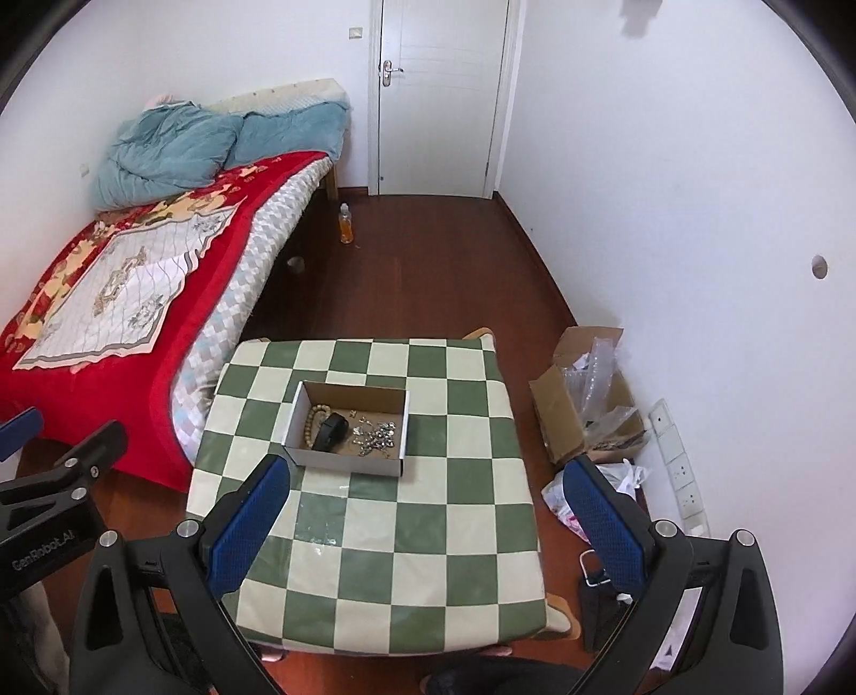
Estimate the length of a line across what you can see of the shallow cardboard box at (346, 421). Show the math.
Physical size ≈ 13.3 cm
Edges: (341, 471), (350, 385)
Size in pixels = √((350 − 341)² + (471 − 385)²) = 86 px
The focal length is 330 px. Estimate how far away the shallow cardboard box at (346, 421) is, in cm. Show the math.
Distance = focal length × physical size / size in pixels = 330 × 13.3 / 86 = 51.0 cm
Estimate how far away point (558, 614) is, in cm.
37.0
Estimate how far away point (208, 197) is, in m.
1.131
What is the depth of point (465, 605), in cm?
35.8
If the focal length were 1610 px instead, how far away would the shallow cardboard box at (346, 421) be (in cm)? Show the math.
Distance = focal length × physical size / size in pixels = 1610 × 13.3 / 86 = 249.0 cm
